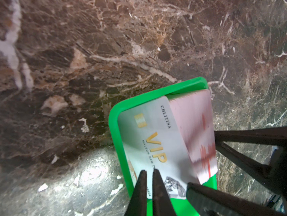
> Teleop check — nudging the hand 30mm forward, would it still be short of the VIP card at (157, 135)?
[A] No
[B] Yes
[A] No
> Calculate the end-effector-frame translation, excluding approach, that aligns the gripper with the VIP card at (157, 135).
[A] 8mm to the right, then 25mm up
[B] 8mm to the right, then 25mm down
[A] 8mm to the right, then 25mm up
